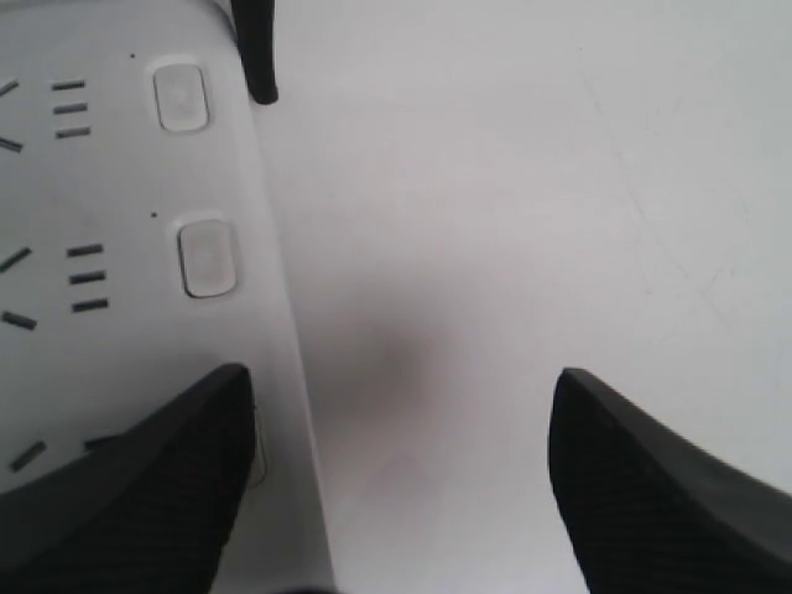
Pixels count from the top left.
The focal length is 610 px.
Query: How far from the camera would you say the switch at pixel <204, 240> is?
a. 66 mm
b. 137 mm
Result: b
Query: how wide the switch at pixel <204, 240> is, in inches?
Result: 0.4 in
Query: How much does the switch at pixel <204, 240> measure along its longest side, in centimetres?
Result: 1.7 cm
